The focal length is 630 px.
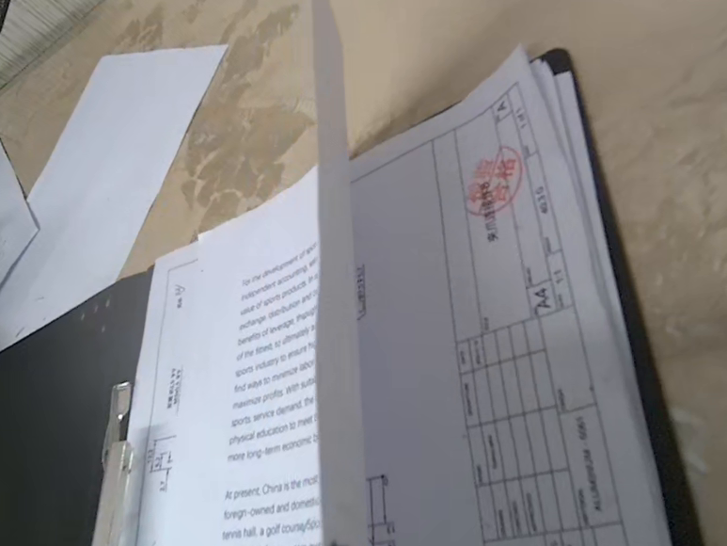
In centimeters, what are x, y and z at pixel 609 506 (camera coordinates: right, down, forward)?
(6.1, 5.5, 16.9)

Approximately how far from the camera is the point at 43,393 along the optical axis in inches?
14.67

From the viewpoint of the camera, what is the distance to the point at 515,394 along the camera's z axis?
19.4 cm

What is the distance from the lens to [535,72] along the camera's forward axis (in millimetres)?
233

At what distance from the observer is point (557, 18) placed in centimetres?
23.7

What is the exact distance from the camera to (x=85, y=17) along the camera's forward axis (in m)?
0.619

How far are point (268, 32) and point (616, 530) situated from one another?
0.992 feet

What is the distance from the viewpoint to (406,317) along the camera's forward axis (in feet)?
0.748

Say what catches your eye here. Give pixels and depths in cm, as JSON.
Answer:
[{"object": "line drawing", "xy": [530, 409], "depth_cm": 19.0}]

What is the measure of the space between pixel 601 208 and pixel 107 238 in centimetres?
31.2

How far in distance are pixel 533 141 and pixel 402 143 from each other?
0.059m

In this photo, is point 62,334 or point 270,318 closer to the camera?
point 270,318

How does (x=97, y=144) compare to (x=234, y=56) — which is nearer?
(x=234, y=56)

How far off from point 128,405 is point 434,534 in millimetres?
180

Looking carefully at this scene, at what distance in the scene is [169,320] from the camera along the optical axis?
1.042 feet

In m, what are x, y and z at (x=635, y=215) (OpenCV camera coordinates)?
(0.079, -0.017, 0.192)

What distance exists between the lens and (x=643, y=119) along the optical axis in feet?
0.660

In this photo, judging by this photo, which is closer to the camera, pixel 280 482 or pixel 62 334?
pixel 280 482
